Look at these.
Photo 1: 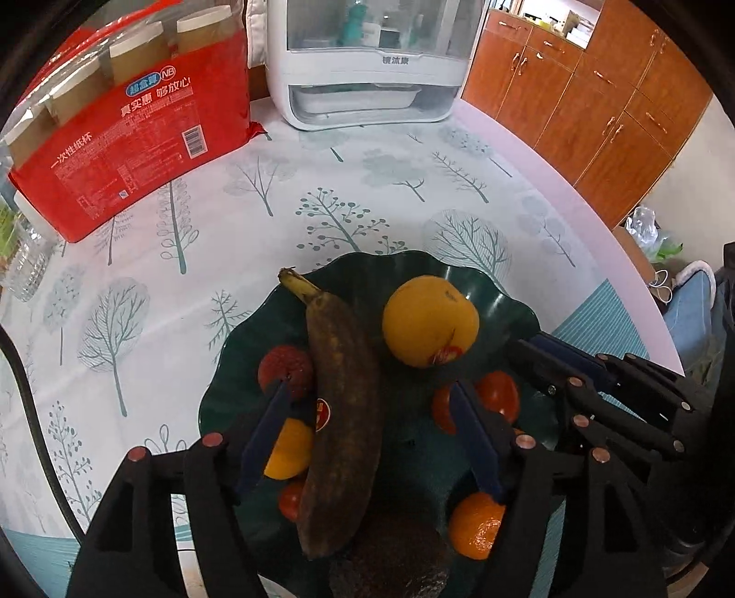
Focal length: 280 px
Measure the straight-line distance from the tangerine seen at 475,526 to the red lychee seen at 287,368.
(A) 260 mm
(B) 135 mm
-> (B) 135 mm
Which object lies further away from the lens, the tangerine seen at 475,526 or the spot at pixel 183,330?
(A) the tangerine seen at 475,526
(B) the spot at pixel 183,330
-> (B) the spot at pixel 183,330
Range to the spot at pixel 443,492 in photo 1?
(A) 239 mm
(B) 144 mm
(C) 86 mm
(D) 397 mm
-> (B) 144 mm
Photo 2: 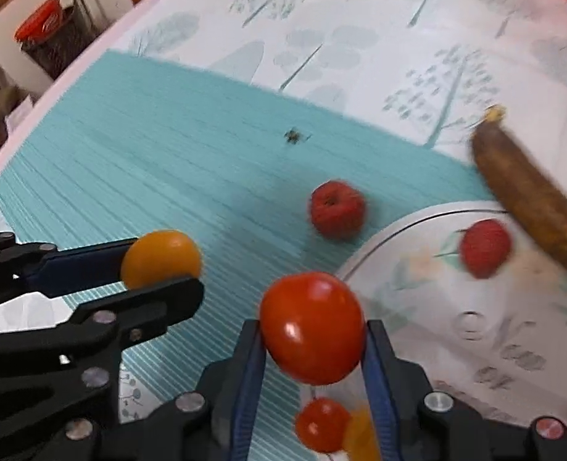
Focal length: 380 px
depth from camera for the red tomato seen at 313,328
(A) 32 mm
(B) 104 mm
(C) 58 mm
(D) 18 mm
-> (B) 104 mm
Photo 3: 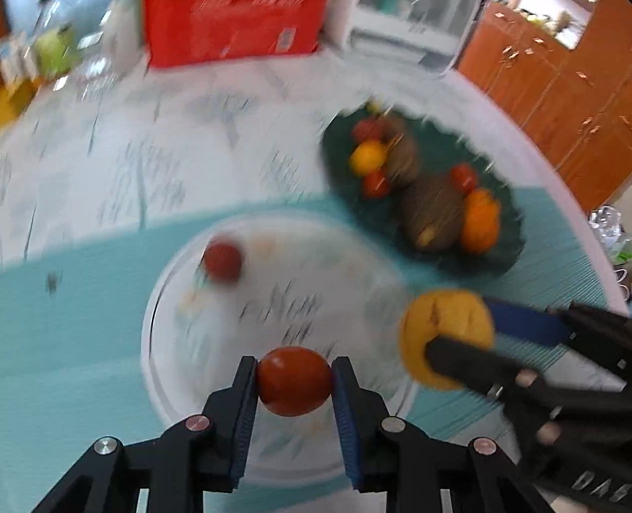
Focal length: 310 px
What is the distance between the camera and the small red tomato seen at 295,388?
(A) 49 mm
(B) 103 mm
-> (B) 103 mm
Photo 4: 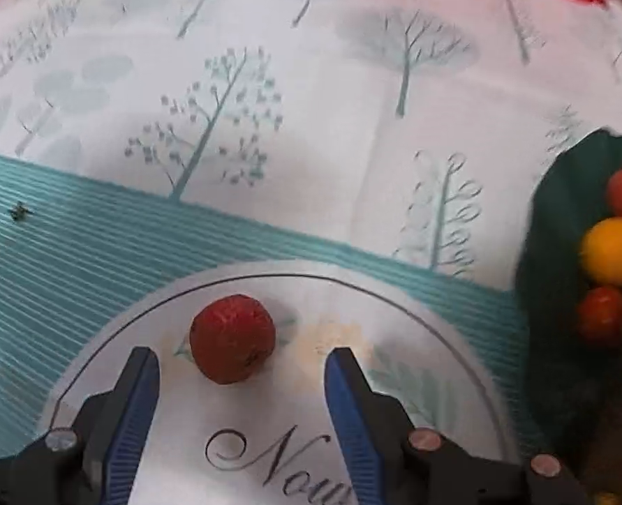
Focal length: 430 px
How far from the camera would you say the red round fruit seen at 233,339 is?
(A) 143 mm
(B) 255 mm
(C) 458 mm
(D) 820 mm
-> (A) 143 mm
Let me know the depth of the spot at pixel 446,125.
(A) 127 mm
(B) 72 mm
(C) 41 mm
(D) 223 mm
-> (D) 223 mm
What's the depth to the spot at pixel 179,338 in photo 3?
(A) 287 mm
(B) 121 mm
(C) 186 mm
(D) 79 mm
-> (C) 186 mm
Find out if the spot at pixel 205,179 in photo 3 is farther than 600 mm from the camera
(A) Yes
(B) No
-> (B) No
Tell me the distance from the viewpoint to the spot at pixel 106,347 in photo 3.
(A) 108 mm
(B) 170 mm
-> (B) 170 mm
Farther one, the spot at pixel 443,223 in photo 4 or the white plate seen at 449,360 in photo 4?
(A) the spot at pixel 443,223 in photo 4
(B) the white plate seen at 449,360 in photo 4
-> (A) the spot at pixel 443,223 in photo 4
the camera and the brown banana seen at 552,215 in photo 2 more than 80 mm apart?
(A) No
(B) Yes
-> (B) Yes
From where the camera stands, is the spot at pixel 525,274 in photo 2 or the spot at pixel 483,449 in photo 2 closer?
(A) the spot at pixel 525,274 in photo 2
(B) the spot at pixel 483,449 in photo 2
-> (B) the spot at pixel 483,449 in photo 2
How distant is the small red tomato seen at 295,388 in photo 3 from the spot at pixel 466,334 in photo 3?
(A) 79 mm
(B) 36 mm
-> (A) 79 mm
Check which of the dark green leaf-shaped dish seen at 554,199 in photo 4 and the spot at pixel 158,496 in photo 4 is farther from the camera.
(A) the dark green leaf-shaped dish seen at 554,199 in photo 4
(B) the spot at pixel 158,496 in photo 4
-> (A) the dark green leaf-shaped dish seen at 554,199 in photo 4
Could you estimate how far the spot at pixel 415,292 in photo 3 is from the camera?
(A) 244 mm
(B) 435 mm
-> (A) 244 mm
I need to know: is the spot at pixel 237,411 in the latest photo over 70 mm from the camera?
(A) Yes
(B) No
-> (A) Yes
